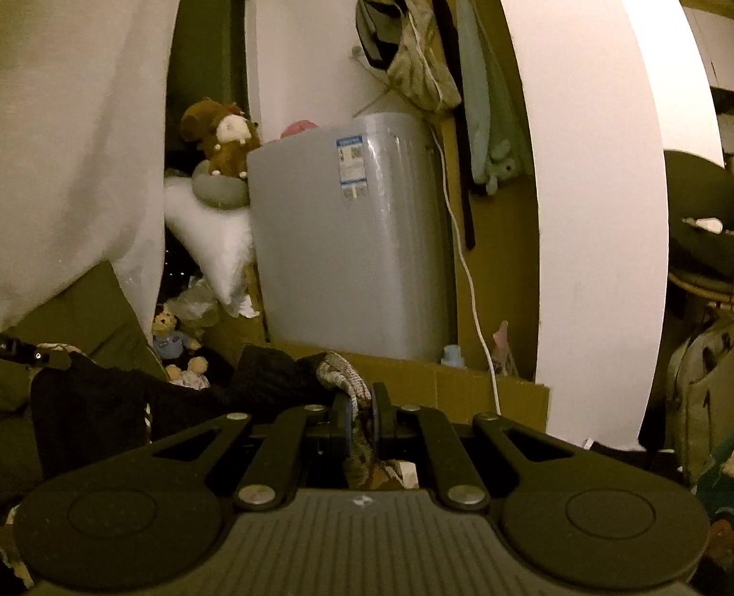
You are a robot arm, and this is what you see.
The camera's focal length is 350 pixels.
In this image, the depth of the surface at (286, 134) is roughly 1269 mm.
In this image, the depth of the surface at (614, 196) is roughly 442 mm.
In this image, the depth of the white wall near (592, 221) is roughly 472 mm.
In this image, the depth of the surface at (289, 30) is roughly 1231 mm.
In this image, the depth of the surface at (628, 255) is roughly 452 mm.
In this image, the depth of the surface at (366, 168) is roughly 740 mm.
